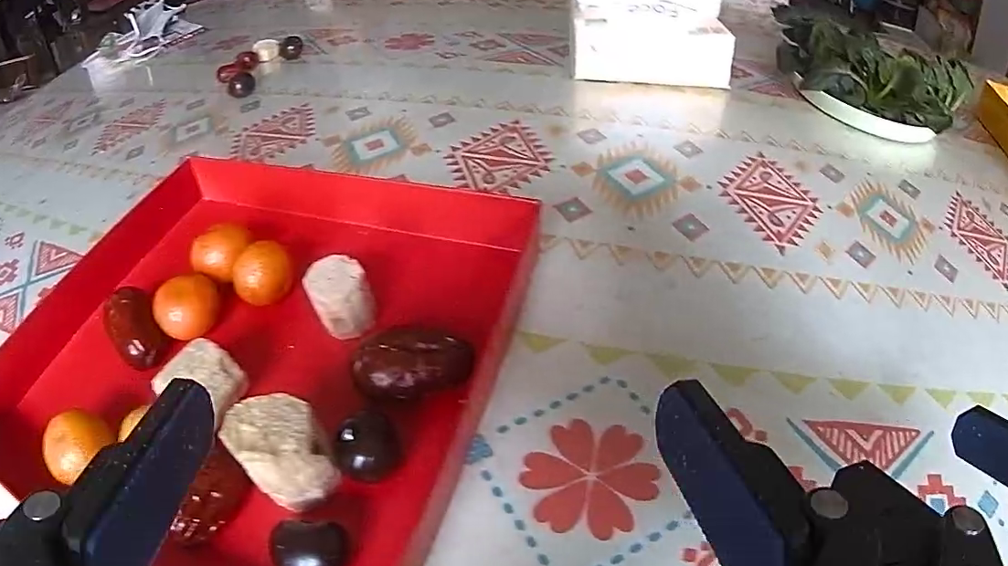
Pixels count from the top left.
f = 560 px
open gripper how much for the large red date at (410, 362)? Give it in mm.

30 mm

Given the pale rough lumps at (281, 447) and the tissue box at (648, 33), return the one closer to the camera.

the pale rough lumps

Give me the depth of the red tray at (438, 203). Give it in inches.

11.8 in

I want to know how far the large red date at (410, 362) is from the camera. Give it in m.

0.218 m

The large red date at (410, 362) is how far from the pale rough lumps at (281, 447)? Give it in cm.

6.5 cm

